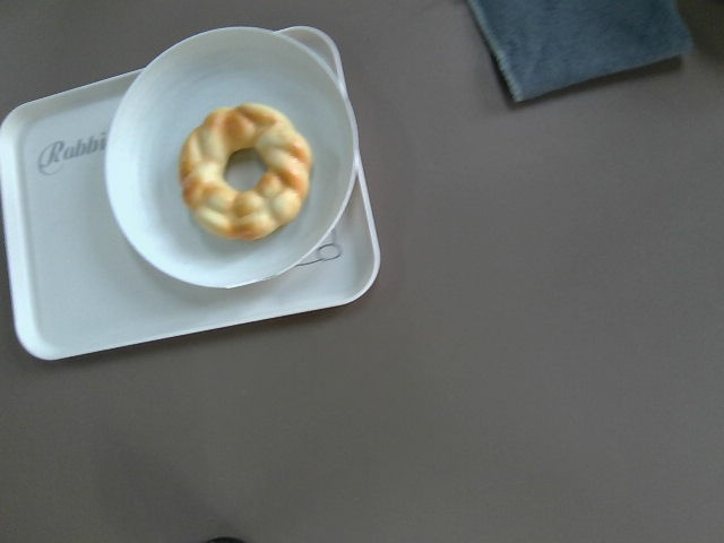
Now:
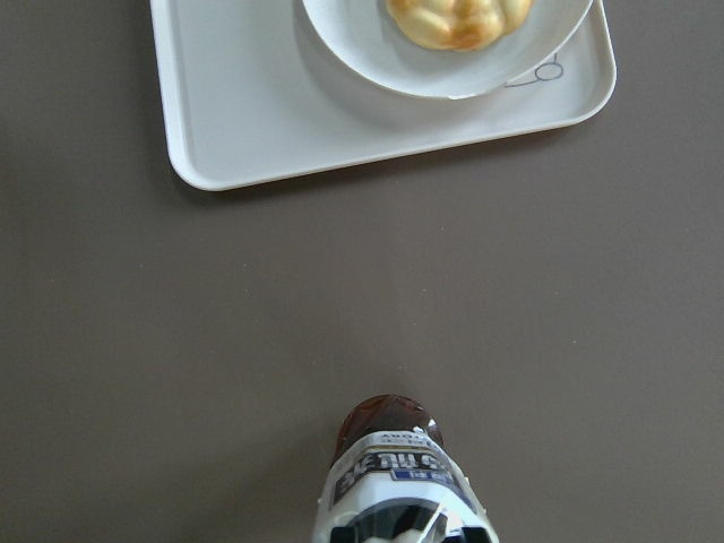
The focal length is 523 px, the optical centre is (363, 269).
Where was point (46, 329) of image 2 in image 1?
out of view
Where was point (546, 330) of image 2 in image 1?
[328, 488]
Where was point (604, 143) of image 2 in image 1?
[377, 316]
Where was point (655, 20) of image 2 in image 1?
[421, 202]
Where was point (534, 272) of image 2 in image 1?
[318, 434]
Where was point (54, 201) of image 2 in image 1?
out of view
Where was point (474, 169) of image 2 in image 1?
[268, 339]
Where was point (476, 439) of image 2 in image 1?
out of view
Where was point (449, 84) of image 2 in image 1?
[243, 266]
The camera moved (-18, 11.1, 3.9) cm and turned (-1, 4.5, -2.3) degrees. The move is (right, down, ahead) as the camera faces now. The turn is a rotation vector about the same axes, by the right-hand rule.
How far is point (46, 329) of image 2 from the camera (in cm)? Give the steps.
Same point in image 1: out of view, so can't triangulate
Depth ~ 37.9 cm
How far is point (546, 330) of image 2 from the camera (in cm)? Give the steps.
Same point in image 1: (328, 488)
Lens distortion: small
With the camera's turn undone = (328, 488) rotated by (1, -4.5, 2.3) degrees = (278, 477)
Shift in x = 278 - 546 = -268 px
Pixels from centre = 278 - 363 = -85 px
Depth = (focal length * move right - pixels from centre * move ahead) / shift = (523 * (-18) - (-85) * 3.9) / (-268) = (-9414 - (-331.5)) / (-268) = -9082.5 / (-268) = 33.9 cm
